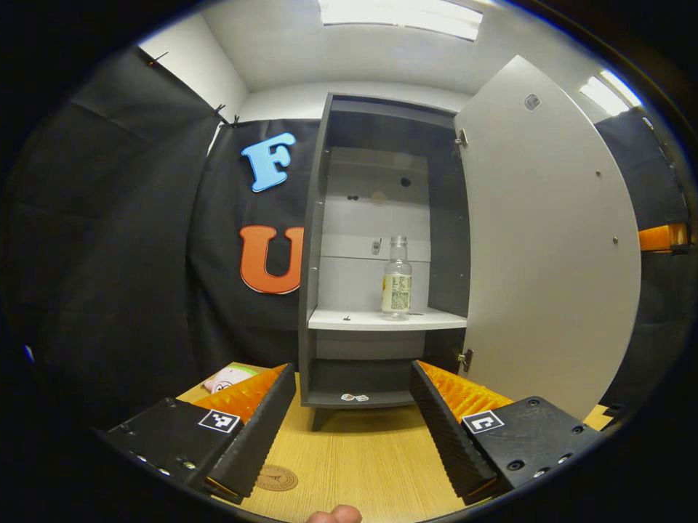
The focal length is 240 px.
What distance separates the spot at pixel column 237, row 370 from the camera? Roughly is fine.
Looks like 0.51 metres.
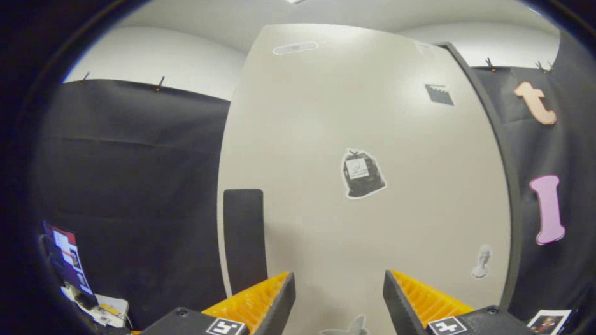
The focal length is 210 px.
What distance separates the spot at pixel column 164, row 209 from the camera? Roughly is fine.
Looks like 0.67 metres.
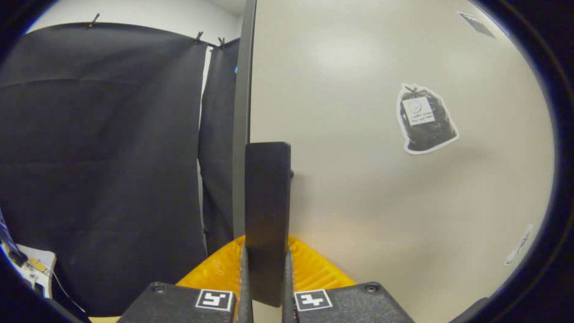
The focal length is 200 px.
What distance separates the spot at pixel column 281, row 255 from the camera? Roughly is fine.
Looks like 0.11 metres.
